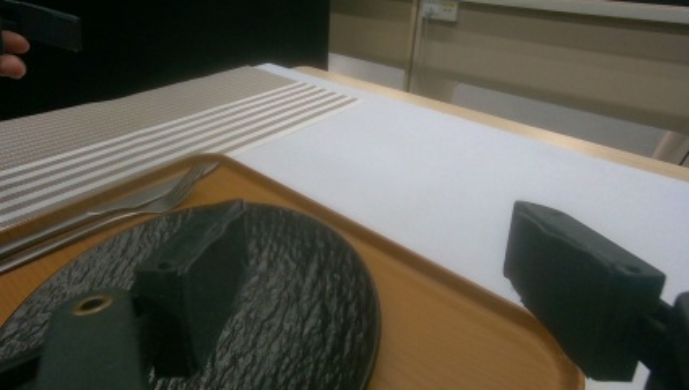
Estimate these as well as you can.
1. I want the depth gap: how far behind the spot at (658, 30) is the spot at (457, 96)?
437 mm
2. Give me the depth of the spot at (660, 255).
292 mm
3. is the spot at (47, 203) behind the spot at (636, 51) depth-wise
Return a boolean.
false
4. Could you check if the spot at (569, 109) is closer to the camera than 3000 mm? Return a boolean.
true
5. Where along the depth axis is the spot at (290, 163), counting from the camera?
393 mm
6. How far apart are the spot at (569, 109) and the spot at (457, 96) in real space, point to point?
447 mm
